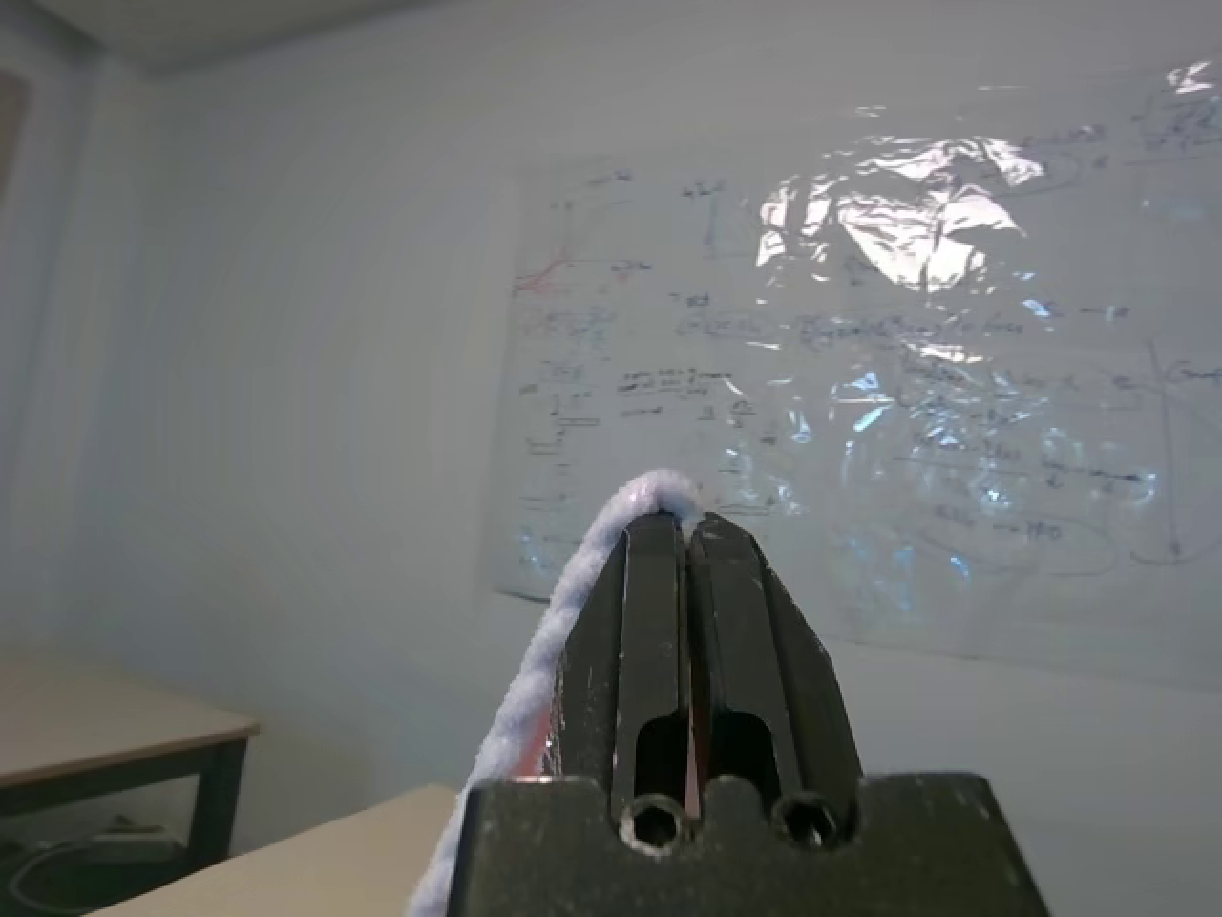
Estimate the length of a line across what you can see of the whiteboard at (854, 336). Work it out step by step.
True size: about 81.3 cm
Opposite edges: (854, 113), (854, 639)
Size in pixels = 639 - 113 = 526 px
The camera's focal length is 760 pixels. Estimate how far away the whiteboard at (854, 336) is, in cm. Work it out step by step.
Distance from the camera = focal length * true size / size in pixels = 760 * 81.3 / 526 = 117.5 cm
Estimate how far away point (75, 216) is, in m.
2.00
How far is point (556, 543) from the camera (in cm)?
134.7
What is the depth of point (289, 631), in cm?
162.2
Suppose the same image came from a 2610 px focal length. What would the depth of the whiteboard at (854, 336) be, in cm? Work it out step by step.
Distance from the camera = focal length * true size / size in pixels = 2610 * 81.3 / 526 = 403.4 cm
